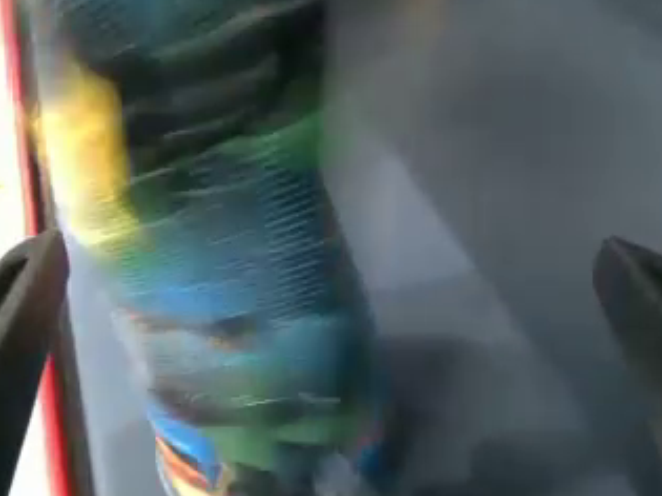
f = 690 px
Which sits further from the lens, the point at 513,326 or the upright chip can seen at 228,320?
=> I'd go with the point at 513,326.
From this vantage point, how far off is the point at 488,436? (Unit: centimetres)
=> It's about 21.0 centimetres away.
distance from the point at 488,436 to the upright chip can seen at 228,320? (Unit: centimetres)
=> Estimated: 12.7 centimetres.
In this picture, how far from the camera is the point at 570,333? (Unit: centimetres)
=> Roughly 23.7 centimetres.
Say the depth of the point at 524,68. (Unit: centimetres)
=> The camera is 34.4 centimetres from the point at 524,68.
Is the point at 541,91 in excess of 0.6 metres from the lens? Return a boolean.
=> false
